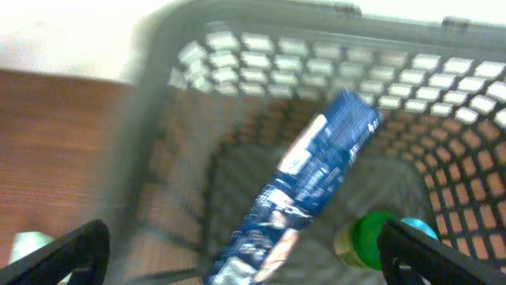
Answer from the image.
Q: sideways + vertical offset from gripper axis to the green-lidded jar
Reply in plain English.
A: Lining the jaws up with the green-lidded jar requires a translation of 0.125 m right and 0.178 m down.
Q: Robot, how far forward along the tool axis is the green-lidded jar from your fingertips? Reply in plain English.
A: The approach depth from the fingertips to the green-lidded jar is about 0.152 m.
